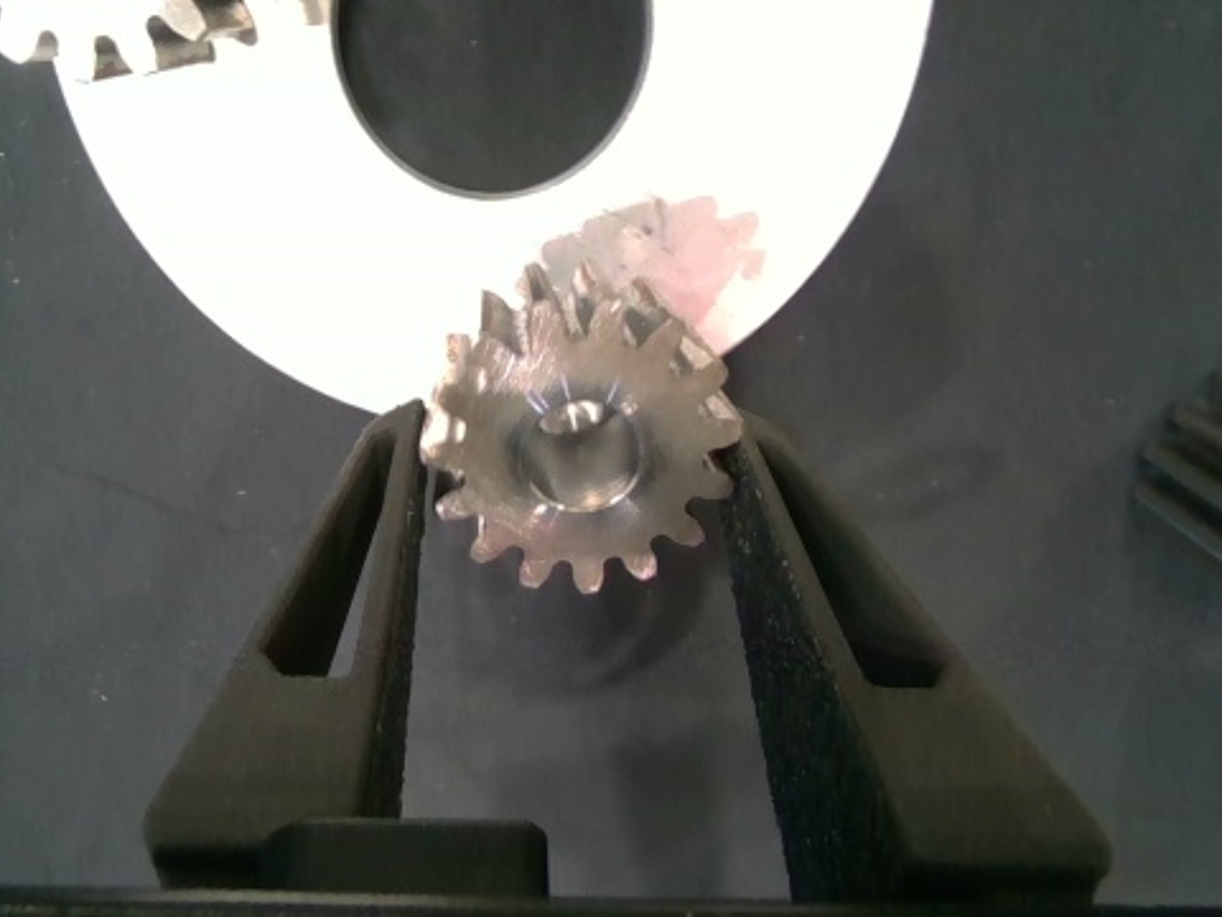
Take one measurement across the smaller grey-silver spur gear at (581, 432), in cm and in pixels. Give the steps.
Physical size ≈ 3.8 cm
Edge pixels: (432, 402), (711, 458)
Apparent size = √((711 - 432)² + (458 - 402)²) = 285 px
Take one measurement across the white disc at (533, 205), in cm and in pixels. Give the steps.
Physical size ≈ 12.7 cm
Edge pixels: (118, 205), (859, 205)
Apparent size = 859 - 118 = 741 px
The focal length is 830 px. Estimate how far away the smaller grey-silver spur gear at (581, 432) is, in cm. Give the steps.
Depth = focal length × physical size / apparent size = 830 × 3.8 / 285 = 11.1 cm
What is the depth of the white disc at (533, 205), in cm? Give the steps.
Depth = focal length × physical size / apparent size = 830 × 12.7 / 741 = 14.2 cm
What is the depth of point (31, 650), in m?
0.189
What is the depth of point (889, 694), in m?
0.075
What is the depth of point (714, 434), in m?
0.109
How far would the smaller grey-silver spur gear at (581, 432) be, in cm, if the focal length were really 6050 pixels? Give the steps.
Depth = focal length × physical size / apparent size = 6050 × 3.8 / 285 = 80.7 cm
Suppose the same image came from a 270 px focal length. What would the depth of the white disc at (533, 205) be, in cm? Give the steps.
Depth = focal length × physical size / apparent size = 270 × 12.7 / 741 = 4.6 cm
